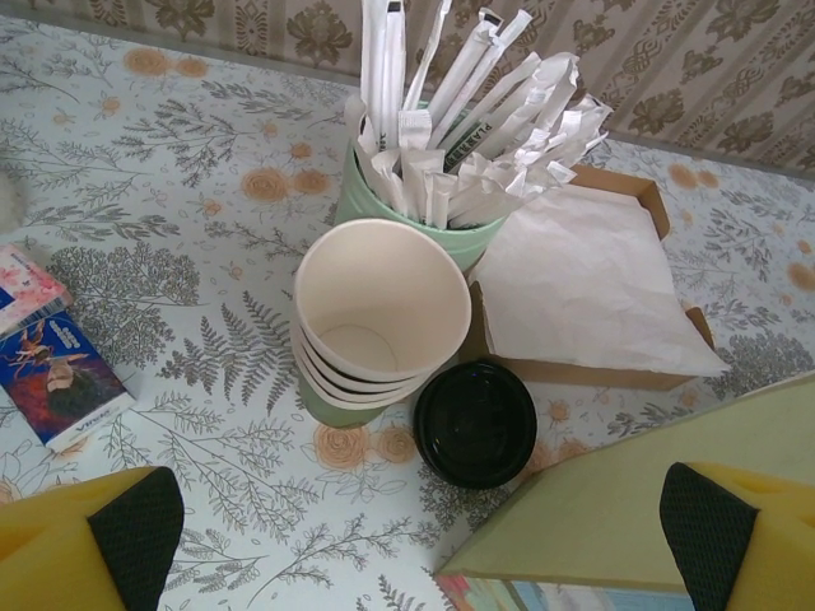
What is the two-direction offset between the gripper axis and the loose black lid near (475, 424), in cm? The gripper should go 4.5 cm to the right and 16.8 cm down.
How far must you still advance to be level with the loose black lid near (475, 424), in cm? 22.5 cm more.
